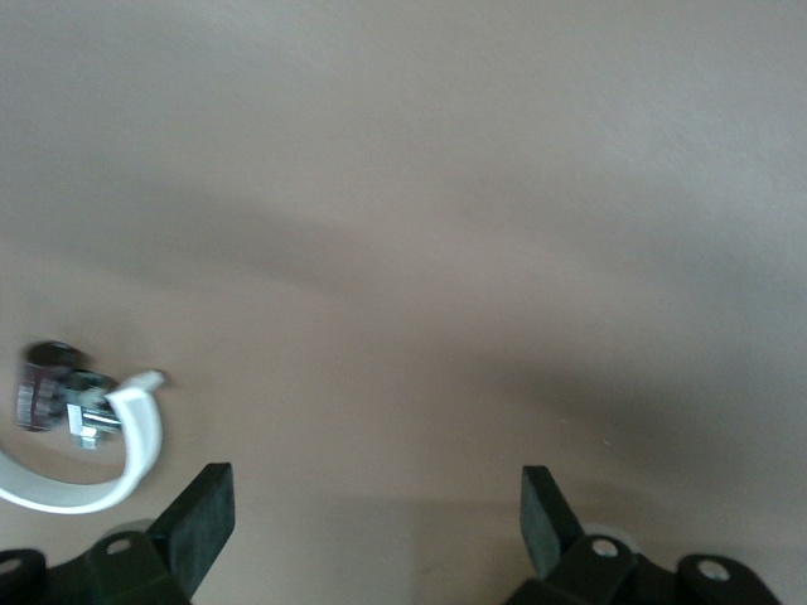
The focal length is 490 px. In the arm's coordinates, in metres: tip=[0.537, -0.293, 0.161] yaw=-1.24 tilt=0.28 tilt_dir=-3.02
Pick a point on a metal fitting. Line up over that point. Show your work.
Metal fitting: pixel (87, 441)
Where the gripper would land: (406, 312)
Gap right in the image ≈ -0.238 m
Gap up in the image ≈ -0.100 m
Image right, in the arm's axes = (cos(yaw), sin(yaw)) = (cos(-1.24), sin(-1.24)) = (0.325, -0.946)
Image up, in the arm's axes = (-sin(yaw), cos(yaw)) = (0.946, 0.325)
Move = gap right × image right + gap up × image up = -0.238 × (0.325, -0.946) + (-0.100) × (0.946, 0.325) = (-0.172, 0.193) m
New position = tip + move = (0.537, -0.293) + (-0.172, 0.193) = (0.365, -0.100) m
Length of the move = √((-0.172)² + 0.193²) = 0.259 m
Lined up to begin with (within 0.02 m)? 0.259 ≥ 0.02, so no
